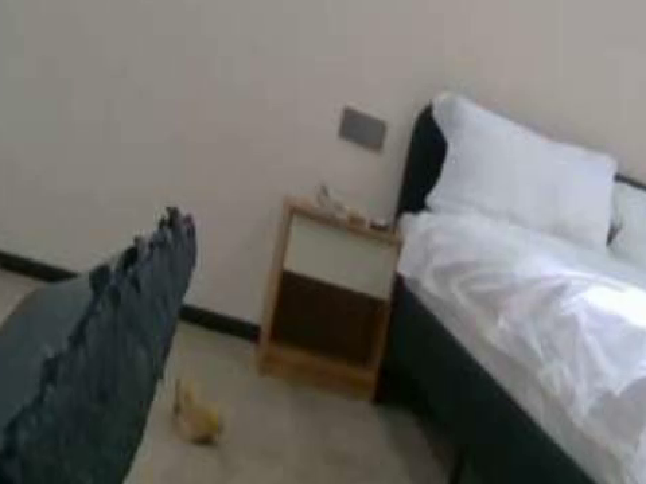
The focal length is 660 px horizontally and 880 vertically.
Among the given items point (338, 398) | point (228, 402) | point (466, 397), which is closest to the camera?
point (466, 397)

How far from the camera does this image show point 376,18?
2.471m

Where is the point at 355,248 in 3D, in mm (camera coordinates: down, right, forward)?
(16, 119, 2218)

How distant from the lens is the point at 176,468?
1518 millimetres

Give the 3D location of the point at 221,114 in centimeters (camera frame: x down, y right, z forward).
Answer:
(-34.7, -35.7, 245.9)

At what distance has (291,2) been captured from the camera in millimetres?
2440

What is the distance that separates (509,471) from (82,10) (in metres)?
1.862

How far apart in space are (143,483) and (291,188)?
1.234m

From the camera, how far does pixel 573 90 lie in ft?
8.410

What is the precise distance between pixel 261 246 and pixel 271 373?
1.363 ft

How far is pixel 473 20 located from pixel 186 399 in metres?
1.545

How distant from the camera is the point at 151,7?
94.51 inches

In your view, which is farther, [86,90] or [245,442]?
[86,90]

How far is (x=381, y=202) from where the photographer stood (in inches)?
100.38

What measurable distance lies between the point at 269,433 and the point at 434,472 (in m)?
0.478

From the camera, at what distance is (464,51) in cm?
251.1

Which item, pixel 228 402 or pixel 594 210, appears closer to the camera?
pixel 228 402

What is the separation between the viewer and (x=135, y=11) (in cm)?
239.7

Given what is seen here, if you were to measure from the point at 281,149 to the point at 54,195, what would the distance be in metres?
0.792

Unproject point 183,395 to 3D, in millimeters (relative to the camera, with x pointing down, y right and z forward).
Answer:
(288, -337, 1694)

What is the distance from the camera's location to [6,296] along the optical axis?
2205 millimetres

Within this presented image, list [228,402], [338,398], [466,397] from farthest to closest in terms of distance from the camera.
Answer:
[338,398]
[228,402]
[466,397]

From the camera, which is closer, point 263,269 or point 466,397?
point 466,397
